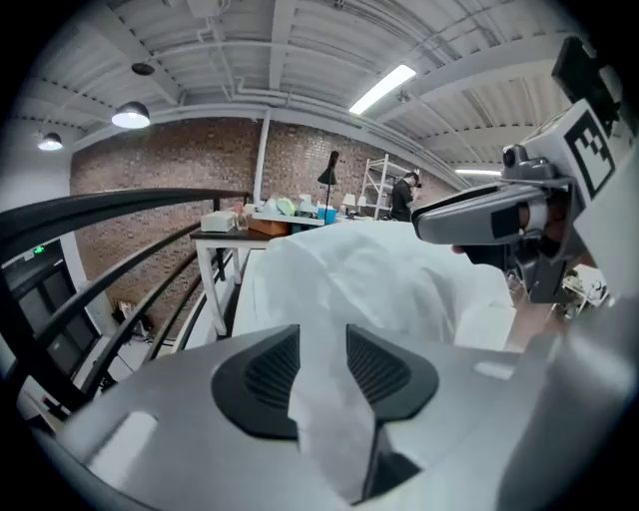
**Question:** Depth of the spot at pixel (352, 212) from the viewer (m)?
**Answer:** It's about 2.939 meters away.

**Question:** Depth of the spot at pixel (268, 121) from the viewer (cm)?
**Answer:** Somewhere near 203.7 centimeters.

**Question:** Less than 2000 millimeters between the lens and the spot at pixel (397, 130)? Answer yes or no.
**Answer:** no

